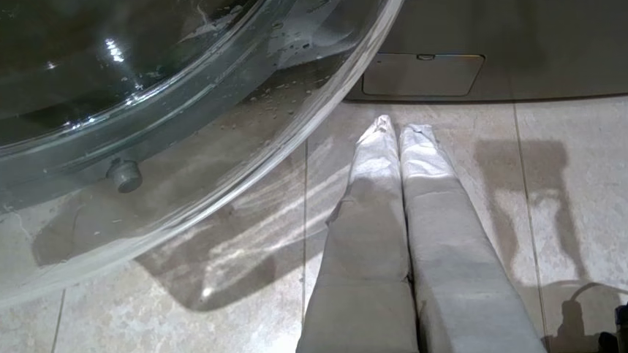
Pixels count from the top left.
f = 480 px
What's the camera depth reading for the spot at x=56, y=350? (in mm) -> 670
Along the viewing direction, how far away is the spot at x=529, y=167? (in mm) -> 713
does the spot at x=256, y=289 sit further than 300 millimetres away from the lens
Reply YES or NO. -> YES.
Which of the two, the spot at x=567, y=57 or the spot at x=581, y=103, is further from the camera? -> spot at x=581, y=103
